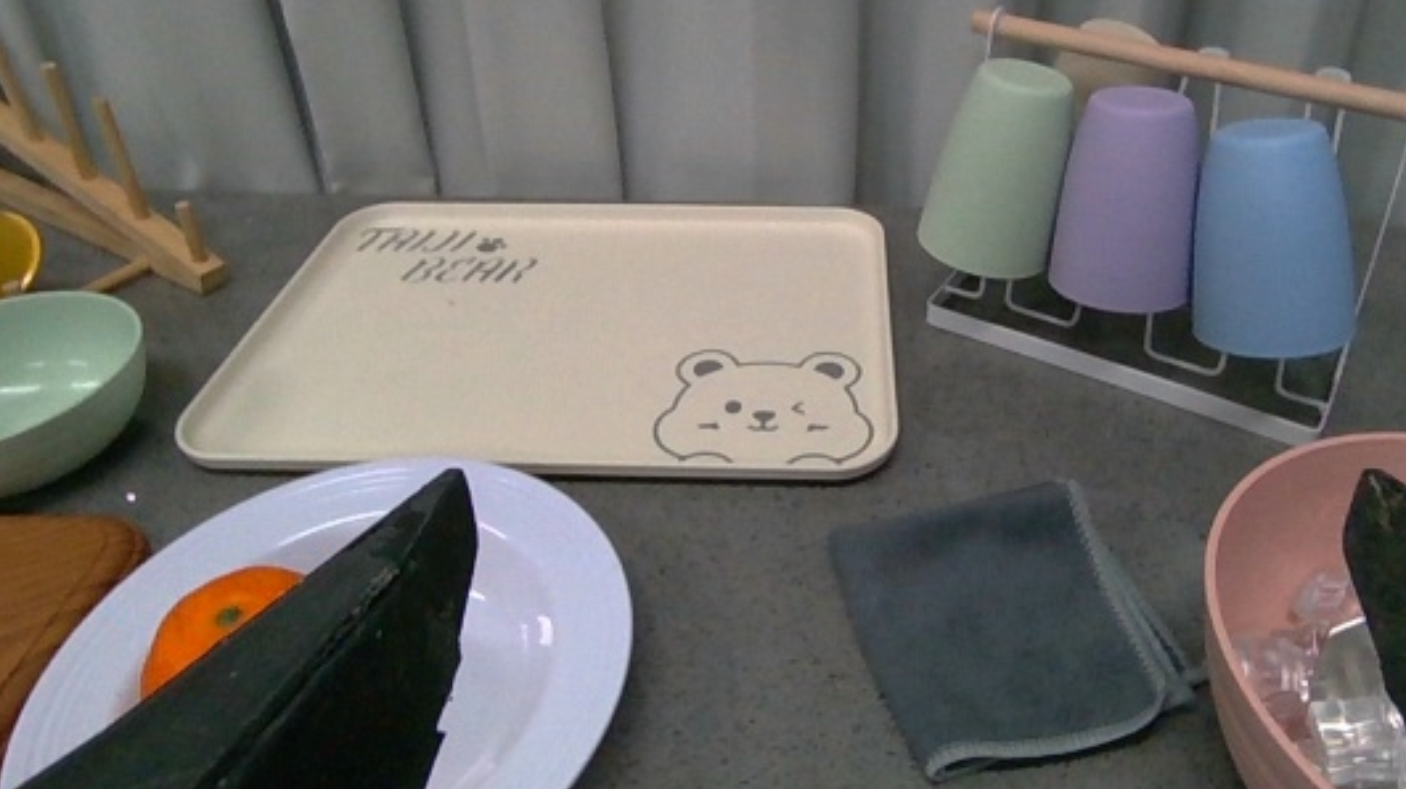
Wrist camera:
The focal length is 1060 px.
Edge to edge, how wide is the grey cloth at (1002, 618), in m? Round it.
I'd estimate 0.13 meters.
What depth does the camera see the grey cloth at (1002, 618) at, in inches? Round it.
Somewhere near 18 inches.
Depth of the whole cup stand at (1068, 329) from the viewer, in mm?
That's 646 millimeters.
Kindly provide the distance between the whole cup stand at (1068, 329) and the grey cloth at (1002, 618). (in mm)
The distance is about 235 millimeters.
